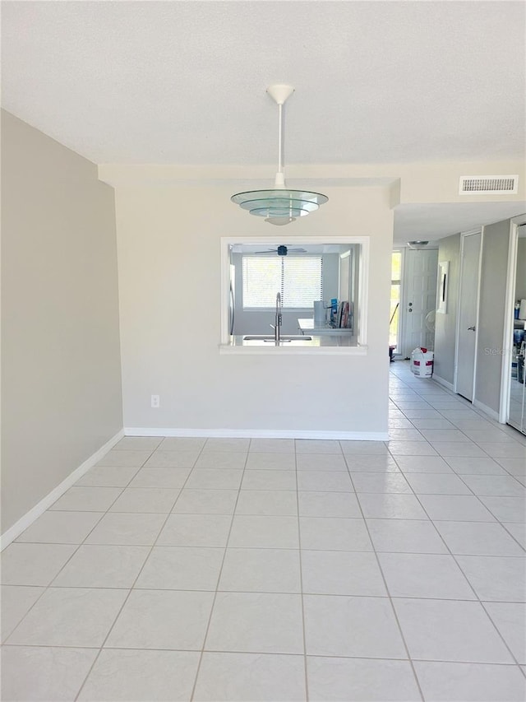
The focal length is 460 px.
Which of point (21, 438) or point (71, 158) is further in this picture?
point (71, 158)

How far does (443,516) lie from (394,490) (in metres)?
0.42

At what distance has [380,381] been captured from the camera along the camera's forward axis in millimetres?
4082

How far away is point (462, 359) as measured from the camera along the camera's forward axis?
5.82 meters

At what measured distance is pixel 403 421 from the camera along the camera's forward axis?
15.6ft

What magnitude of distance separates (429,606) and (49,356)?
2506 mm

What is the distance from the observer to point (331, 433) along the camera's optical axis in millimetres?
4172

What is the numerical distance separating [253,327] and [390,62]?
6.41 meters

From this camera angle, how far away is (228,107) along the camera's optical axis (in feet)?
7.95

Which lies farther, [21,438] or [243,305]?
[243,305]

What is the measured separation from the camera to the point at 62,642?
180cm

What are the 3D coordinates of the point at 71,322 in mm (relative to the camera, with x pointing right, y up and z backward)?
(-1335, 200, -3180)

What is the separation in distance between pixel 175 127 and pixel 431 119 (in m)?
1.47

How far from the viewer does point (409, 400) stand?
221 inches

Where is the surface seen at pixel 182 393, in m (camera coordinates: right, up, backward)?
(-0.74, -0.39, -4.20)

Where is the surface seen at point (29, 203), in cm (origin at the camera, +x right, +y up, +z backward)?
(-135, 85, -264)

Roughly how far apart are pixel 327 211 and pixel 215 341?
1499 mm

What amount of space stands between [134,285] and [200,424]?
1393mm

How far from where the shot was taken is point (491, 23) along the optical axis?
1658 millimetres

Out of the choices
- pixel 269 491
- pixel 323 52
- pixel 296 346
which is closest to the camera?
pixel 323 52

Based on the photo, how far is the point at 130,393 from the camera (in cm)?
421

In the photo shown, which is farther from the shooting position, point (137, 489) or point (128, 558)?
point (137, 489)

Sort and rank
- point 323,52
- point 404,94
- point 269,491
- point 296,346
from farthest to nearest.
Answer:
point 296,346, point 269,491, point 404,94, point 323,52
